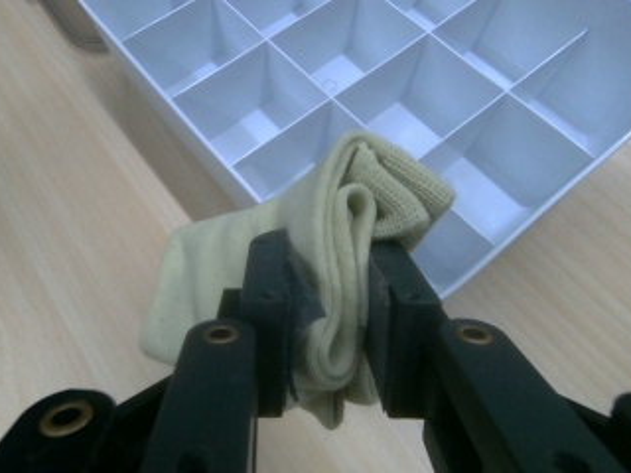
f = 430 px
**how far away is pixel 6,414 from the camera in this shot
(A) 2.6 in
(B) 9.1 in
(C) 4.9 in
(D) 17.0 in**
(B) 9.1 in

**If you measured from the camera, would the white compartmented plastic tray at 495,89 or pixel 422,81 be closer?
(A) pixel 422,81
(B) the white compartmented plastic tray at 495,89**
(B) the white compartmented plastic tray at 495,89

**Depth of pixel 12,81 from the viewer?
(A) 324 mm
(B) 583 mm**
(A) 324 mm

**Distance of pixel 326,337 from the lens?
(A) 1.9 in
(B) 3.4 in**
(B) 3.4 in

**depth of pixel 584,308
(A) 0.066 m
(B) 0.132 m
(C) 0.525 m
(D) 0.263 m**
(D) 0.263 m

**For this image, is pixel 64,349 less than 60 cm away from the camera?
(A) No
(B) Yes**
(B) Yes

